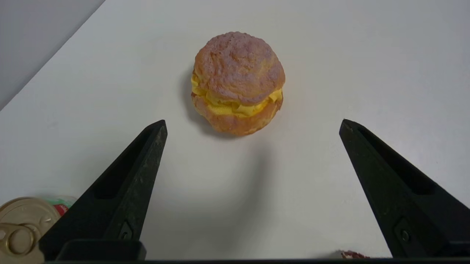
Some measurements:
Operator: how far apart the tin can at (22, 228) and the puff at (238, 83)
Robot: 20.2 cm
